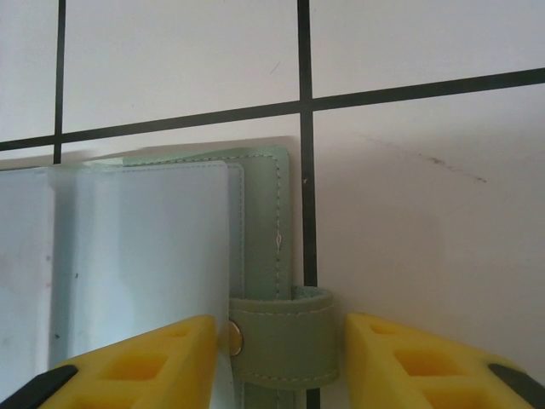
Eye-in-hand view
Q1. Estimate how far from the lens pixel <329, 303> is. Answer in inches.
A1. Approximately 3.5 inches.

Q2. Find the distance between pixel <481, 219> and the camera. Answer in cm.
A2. I'd say 8.6 centimeters.

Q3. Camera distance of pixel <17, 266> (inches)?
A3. Its depth is about 4.8 inches.

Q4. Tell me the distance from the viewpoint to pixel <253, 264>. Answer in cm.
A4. 9.8 centimeters.

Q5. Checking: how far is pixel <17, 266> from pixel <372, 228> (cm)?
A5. That's roughly 12.7 centimeters.

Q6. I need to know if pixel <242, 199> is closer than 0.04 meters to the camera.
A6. no

